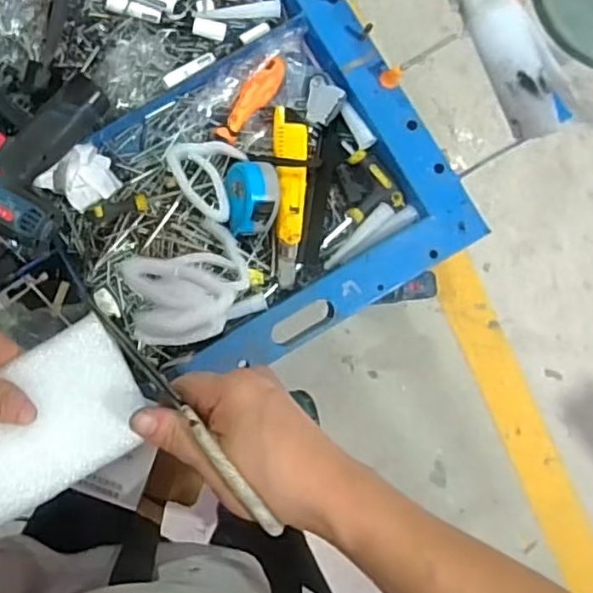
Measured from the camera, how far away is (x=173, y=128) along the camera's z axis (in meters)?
0.667

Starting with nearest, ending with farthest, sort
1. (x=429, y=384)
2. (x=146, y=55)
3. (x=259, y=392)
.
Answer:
(x=259, y=392) → (x=146, y=55) → (x=429, y=384)

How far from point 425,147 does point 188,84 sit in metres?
0.257

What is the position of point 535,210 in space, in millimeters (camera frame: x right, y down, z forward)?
(521, -202, 1575)

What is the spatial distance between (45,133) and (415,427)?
1.149m

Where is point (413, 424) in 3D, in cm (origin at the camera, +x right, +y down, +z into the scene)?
(24.0, 27.6, 150.8)

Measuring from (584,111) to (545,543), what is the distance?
976 millimetres

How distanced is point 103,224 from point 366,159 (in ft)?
0.945

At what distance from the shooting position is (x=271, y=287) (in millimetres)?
677

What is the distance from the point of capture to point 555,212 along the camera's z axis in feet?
5.200

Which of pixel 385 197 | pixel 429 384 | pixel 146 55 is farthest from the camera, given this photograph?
pixel 429 384

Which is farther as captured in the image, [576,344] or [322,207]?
[576,344]

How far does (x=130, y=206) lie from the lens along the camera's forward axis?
2.130ft

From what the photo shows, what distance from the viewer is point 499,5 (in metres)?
0.662

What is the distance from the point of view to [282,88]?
27.34 inches

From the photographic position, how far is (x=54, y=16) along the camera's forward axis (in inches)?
24.78

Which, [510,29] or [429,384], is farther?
[429,384]

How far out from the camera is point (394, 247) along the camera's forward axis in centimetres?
69.6

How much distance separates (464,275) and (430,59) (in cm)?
50.3

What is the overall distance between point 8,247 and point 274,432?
37.7 centimetres

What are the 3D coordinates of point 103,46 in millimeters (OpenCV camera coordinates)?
(-209, -274, 646)

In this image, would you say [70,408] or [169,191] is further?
[169,191]

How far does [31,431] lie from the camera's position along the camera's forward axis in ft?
1.300
